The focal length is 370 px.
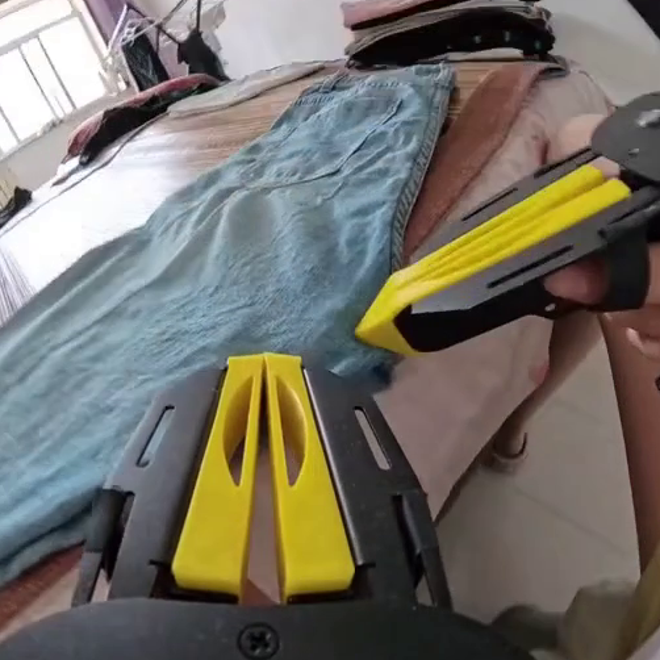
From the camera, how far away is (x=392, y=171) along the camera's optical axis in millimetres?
479

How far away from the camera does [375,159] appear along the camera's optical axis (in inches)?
20.27

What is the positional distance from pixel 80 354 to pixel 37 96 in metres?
5.861

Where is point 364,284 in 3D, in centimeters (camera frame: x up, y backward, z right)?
(4.2, -34.7, 3.2)

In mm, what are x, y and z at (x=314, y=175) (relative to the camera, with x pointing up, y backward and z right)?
(232, -546, -17)

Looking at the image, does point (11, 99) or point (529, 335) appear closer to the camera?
point (529, 335)

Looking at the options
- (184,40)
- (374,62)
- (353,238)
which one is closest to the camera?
(353,238)

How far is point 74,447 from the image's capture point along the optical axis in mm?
273

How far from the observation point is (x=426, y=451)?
351mm

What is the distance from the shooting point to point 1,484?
0.253 m

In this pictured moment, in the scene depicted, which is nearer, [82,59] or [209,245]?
[209,245]

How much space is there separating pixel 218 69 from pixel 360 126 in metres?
3.884

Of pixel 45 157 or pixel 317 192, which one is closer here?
pixel 317 192

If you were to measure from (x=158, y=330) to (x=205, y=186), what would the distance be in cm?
37.5

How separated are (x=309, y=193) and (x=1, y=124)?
576.7 cm

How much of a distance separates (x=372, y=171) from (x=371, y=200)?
0.078m

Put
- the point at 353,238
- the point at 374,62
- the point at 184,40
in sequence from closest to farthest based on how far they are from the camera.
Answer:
the point at 353,238
the point at 374,62
the point at 184,40

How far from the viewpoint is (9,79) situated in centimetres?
321.2

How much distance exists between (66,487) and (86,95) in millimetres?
6118

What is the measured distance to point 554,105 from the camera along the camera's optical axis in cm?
64.2

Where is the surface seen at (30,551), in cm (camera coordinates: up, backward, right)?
(-17.5, -20.0, -23.0)

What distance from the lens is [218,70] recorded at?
338.8 centimetres

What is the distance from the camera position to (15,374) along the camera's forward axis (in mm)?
374
